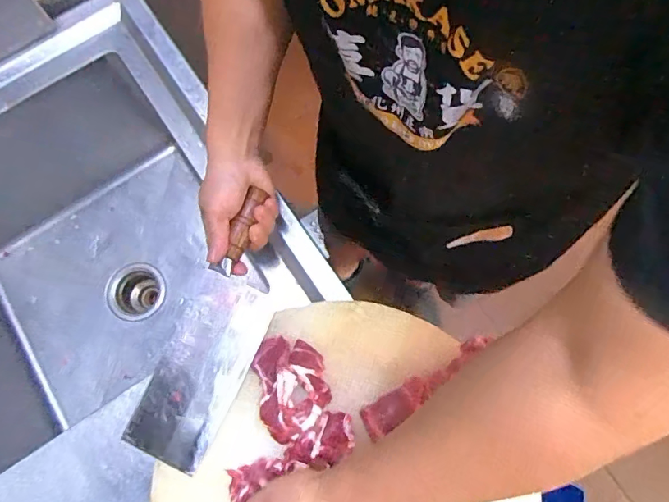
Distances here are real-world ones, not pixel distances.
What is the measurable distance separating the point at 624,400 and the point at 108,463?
535 millimetres

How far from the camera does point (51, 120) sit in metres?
0.791

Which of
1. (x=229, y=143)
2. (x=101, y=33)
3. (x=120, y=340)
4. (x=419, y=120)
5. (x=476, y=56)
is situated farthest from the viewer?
(x=120, y=340)

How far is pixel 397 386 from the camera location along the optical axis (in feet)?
1.661

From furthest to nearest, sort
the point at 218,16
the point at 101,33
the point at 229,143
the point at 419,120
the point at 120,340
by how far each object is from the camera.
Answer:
the point at 120,340
the point at 101,33
the point at 229,143
the point at 218,16
the point at 419,120

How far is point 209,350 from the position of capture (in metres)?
0.522

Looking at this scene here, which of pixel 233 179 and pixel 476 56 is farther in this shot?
pixel 233 179

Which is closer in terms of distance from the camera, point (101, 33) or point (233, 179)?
point (233, 179)

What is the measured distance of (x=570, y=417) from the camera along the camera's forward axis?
0.848 feet

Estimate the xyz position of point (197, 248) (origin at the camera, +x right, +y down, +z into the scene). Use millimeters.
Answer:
(-260, -4, 905)

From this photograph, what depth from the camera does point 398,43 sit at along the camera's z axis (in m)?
0.288

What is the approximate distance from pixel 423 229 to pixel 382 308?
105 mm

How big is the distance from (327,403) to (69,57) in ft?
2.057

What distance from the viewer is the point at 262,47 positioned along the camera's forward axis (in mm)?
477

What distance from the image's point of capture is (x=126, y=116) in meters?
0.827

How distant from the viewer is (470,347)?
1.618ft

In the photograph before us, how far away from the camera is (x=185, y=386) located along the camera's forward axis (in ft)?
1.691

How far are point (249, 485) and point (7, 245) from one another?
0.719 meters

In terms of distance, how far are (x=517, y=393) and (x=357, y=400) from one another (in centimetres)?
24.1

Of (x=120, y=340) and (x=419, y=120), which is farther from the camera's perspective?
(x=120, y=340)

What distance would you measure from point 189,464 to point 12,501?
0.217 m

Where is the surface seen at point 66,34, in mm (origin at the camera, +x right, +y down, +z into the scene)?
(-402, -324, 712)

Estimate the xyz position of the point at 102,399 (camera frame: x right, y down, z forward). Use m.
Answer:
(-0.406, 0.260, 0.833)
